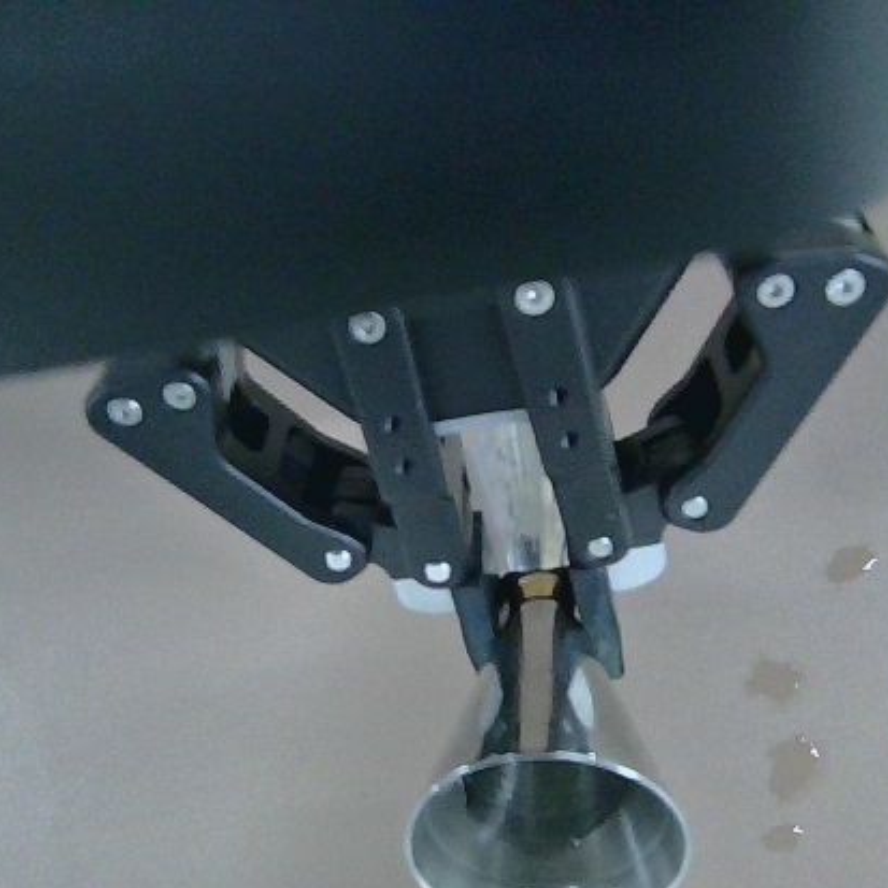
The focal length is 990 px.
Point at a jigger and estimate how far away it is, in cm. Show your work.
Location: (545, 807)
Edge pixels: (406, 836), (629, 723)
Span in pixels = √((629 - 406)² + (836 - 723)²) = 250 px
Physical span ≈ 4.3 cm
Depth = focal length × physical span / span in pixels = 990 × 4.3 / 250 = 17.0 cm
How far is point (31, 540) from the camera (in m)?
0.40
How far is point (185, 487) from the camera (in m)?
0.18
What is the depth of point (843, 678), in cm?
37.5
